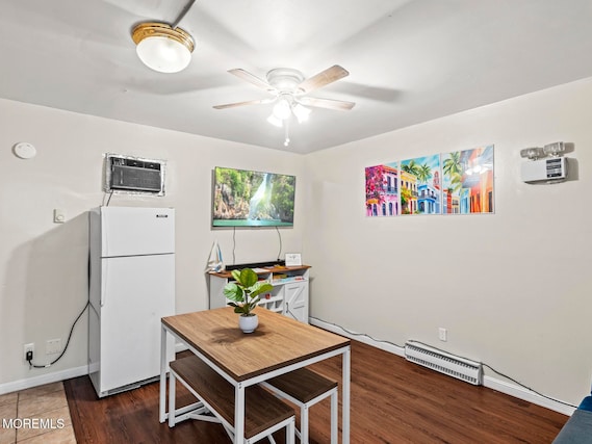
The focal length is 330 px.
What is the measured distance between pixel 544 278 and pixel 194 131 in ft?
11.7

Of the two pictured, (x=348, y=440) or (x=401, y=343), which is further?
(x=401, y=343)

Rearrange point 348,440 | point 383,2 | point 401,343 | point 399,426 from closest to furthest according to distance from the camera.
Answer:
point 383,2, point 348,440, point 399,426, point 401,343

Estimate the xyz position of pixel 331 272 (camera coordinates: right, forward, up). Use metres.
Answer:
(0.47, 4.36, -0.68)

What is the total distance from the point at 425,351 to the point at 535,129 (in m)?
2.19

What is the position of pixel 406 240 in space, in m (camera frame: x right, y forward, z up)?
(1.18, 3.48, -0.20)

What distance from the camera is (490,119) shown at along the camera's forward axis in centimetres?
282

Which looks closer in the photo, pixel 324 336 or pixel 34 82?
pixel 324 336

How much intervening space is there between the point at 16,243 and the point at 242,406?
2.54 meters

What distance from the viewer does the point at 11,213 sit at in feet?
8.92

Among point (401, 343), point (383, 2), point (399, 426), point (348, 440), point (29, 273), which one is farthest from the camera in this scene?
point (401, 343)

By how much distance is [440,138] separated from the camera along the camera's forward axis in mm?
3194

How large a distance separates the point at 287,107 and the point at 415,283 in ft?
7.38

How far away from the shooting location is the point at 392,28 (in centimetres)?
174

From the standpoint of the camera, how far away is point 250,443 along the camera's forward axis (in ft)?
5.13

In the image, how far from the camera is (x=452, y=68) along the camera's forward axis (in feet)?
7.12

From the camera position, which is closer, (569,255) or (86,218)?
(569,255)

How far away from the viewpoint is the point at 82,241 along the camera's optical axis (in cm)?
304

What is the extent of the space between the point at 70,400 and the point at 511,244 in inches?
150

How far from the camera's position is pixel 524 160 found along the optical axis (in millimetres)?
2623

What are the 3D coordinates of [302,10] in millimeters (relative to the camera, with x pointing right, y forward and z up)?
(30, 1604, 1040)

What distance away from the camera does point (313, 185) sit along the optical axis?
4643mm

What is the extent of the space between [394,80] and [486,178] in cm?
125
